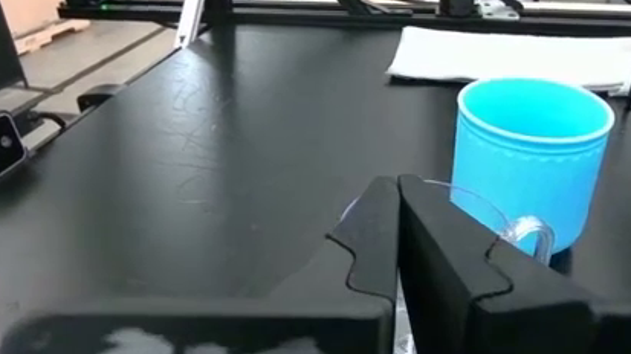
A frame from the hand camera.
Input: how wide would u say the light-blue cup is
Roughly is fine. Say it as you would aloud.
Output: eight centimetres
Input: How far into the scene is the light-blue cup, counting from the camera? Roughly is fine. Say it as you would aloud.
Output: thirty-three centimetres
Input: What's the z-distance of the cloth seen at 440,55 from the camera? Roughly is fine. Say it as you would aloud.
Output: sixty centimetres
